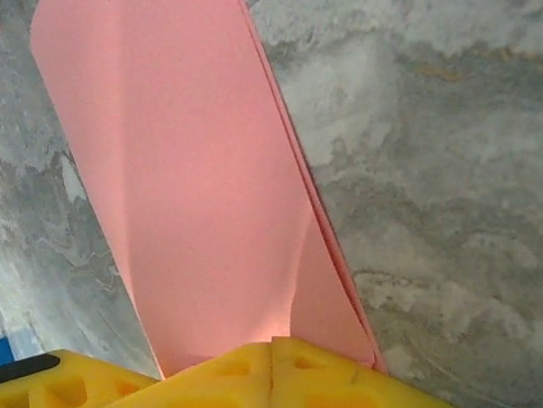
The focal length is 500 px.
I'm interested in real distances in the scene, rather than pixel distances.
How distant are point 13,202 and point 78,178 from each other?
5.14 inches

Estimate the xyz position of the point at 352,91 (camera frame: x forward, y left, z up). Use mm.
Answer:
(66, -11, 15)

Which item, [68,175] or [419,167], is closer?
[419,167]

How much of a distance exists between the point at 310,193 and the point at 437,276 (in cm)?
2.3

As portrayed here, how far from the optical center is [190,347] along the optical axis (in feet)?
0.43

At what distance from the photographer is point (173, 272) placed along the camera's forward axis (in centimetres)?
12.5

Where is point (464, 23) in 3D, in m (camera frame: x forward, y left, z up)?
(0.051, -0.020, 0.019)

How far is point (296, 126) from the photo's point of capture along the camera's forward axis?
0.08m

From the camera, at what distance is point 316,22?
0.07 m

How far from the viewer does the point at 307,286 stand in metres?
0.09

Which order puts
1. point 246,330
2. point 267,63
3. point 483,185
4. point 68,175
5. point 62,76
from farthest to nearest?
1. point 68,175
2. point 62,76
3. point 246,330
4. point 267,63
5. point 483,185

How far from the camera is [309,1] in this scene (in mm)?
66

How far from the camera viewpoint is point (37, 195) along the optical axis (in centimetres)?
22.6

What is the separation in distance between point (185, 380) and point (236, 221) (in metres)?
0.03

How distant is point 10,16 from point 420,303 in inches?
7.14

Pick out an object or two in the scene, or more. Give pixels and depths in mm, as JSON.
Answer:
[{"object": "paper", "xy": [188, 150], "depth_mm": 102}]

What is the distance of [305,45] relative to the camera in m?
0.07

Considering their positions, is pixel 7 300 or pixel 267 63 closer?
pixel 267 63
